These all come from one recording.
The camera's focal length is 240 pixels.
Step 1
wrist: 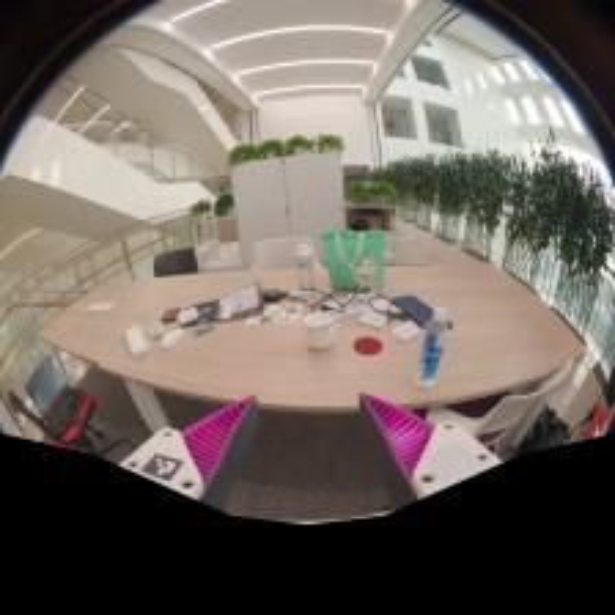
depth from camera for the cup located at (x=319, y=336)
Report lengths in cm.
71.9 cm.
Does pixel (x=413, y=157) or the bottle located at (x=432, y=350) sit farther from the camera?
Pixel (x=413, y=157).
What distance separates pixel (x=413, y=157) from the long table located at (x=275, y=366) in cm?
489.8 cm.
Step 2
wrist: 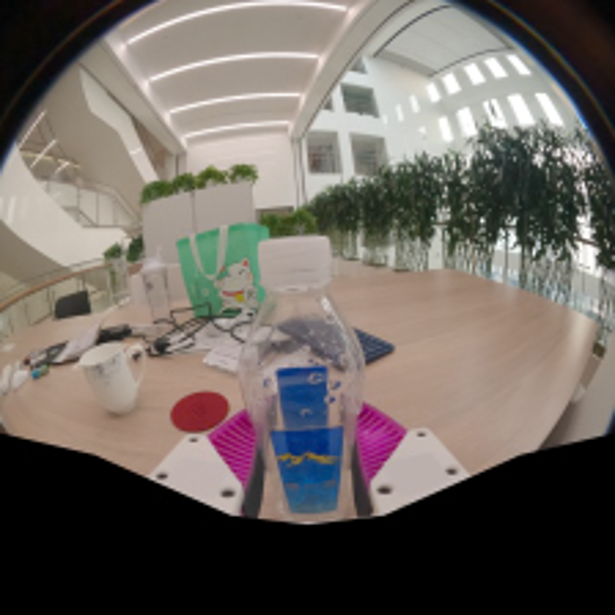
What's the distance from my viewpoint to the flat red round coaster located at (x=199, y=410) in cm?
28.6 cm.
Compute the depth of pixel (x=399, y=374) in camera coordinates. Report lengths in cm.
34.4 cm.
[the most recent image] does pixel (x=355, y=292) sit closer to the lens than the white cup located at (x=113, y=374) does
No.
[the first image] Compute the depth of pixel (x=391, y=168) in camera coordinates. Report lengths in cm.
481.8 cm.
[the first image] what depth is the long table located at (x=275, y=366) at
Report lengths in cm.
68.7 cm.
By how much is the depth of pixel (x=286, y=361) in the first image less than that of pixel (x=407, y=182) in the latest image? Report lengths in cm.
179.4 cm.
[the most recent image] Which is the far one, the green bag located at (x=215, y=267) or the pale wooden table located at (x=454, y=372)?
The green bag.
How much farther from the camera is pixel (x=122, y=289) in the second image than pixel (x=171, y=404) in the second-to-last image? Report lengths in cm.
119.6 cm.
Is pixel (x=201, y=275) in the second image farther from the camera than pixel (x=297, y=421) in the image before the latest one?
No.
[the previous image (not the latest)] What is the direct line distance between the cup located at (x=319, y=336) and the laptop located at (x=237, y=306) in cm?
48.4 cm.
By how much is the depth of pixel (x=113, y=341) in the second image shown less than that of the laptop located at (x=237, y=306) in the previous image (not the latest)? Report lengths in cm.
50.3 cm.
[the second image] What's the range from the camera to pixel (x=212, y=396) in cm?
31.8 cm.
